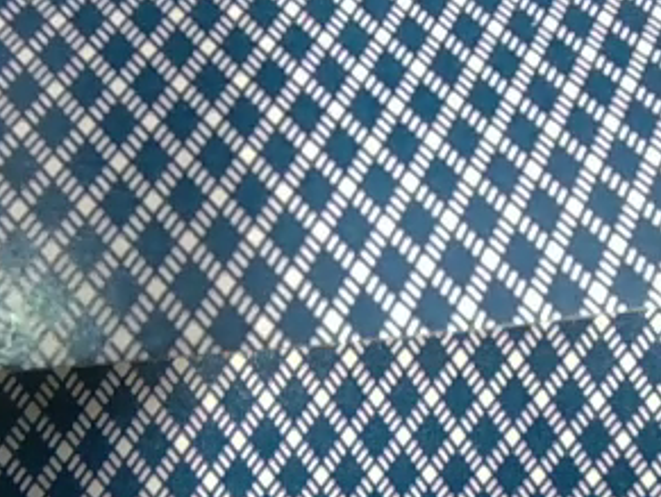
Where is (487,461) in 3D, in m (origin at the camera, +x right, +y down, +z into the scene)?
(0.012, 0.016, 0.067)

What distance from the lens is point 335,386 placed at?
0.07 metres

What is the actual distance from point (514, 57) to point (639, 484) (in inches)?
1.34

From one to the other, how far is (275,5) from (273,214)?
0.052 feet

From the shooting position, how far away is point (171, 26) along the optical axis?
0.199 ft

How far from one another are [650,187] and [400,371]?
0.02 metres

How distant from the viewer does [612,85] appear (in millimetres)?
62

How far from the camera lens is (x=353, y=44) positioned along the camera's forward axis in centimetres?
6.1

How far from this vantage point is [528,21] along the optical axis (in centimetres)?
6.3

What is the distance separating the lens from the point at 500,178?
59 mm

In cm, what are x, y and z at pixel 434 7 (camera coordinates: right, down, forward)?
(0.7, -1.7, 6.3)

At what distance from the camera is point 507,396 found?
0.07 m

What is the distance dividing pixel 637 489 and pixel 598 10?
36mm

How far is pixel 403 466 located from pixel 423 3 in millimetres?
34

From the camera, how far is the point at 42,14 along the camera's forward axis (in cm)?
6.0

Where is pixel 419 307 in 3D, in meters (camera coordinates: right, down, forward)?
(0.006, 0.004, 0.057)

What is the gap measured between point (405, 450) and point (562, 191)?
2.2 centimetres

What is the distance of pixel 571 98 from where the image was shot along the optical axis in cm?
6.1
